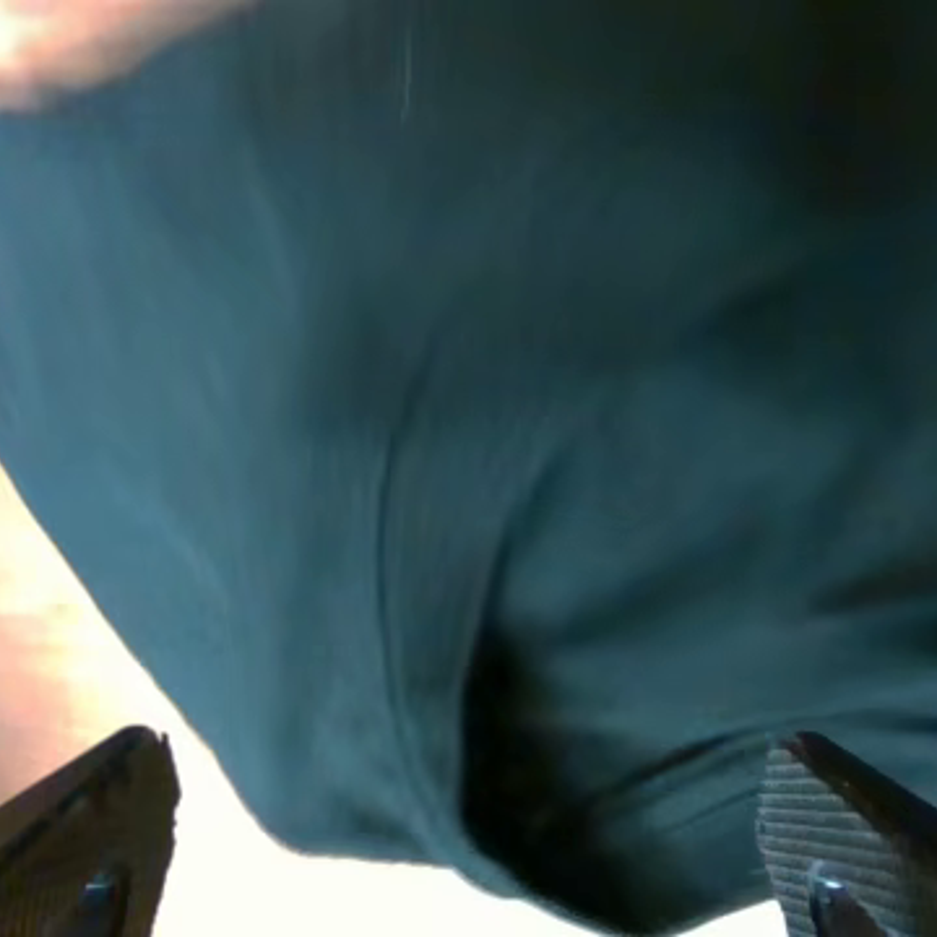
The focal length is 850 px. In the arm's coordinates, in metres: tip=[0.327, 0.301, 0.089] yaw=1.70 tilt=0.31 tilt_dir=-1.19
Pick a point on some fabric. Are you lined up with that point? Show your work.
Fabric: at (638, 376)
Where the gripper would land: (600, 438)
Error right in the image ≈ 0.006 m
Error up in the image ≈ 0.014 m
Image right, in the arm's axes = (cos(yaw), sin(yaw)) = (cos(1.70), sin(1.70)) = (-0.129, 0.992)
Image up, in the arm's axes = (-sin(yaw), cos(yaw)) = (-0.992, -0.129)
Move = error right × image right + error up × image up = 0.006 × (-0.129, 0.992) + 0.014 × (-0.992, -0.129) = (-0.015, 0.004) m
Target = tip + move = (0.327, 0.301) + (-0.015, 0.004) = (0.312, 0.305) m
Distance to move = √((-0.015)² + 0.004²) = 0.016 m
Lined up (within 0.02 m)? 0.016 < 0.02, so yes
